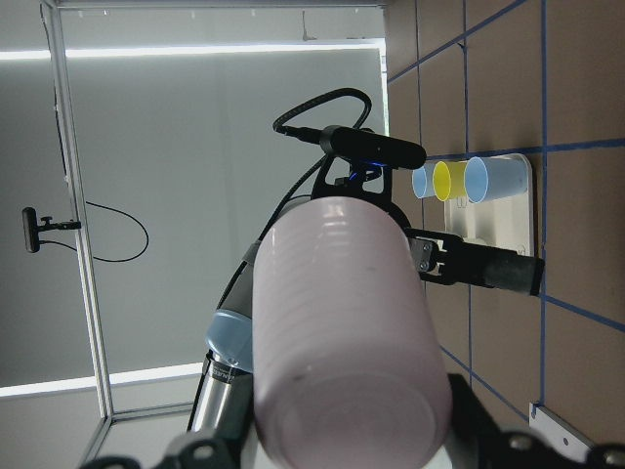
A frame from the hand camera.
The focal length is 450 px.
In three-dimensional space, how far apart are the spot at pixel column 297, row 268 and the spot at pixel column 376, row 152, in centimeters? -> Around 22.5 cm, point to point.
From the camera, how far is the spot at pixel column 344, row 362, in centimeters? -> Around 12.7 cm.
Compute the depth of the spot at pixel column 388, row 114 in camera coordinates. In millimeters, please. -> It's about 1381 mm away.
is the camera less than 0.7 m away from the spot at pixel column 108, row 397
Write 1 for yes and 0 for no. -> 0
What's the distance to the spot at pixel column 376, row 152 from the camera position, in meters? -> I'd say 0.361 m.
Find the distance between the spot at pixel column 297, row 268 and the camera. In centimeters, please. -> Its depth is about 15.7 cm.
